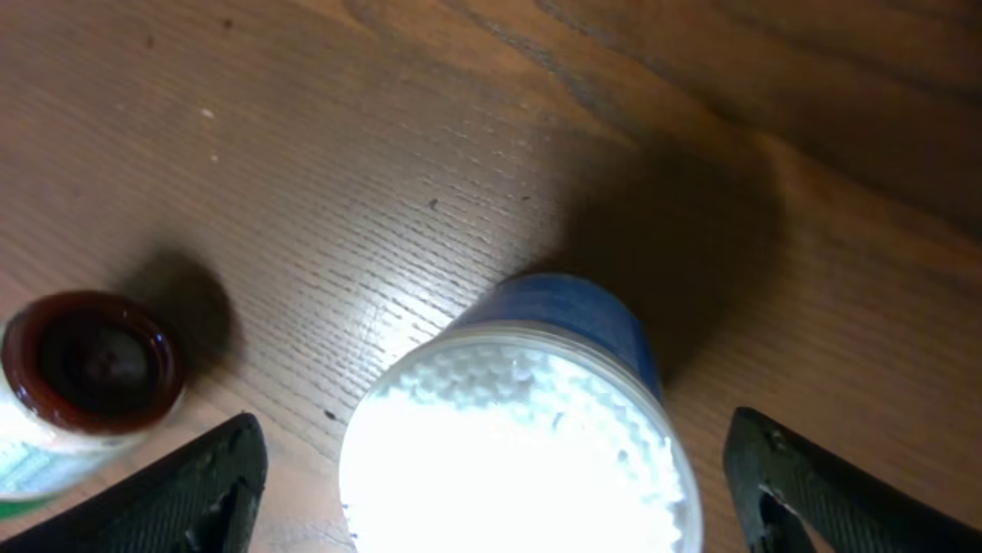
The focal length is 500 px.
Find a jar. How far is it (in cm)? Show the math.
Pixel: (94, 369)
Edges: (92, 292), (92, 472)
Apparent size = 472 - 292 = 180 px
Physical size: about 7.0 cm
Depth = focal length * physical size / apparent size = 500 * 7.0 / 180 = 19.4 cm
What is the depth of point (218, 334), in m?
0.22
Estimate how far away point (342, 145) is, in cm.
19.0
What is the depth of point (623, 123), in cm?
16.4
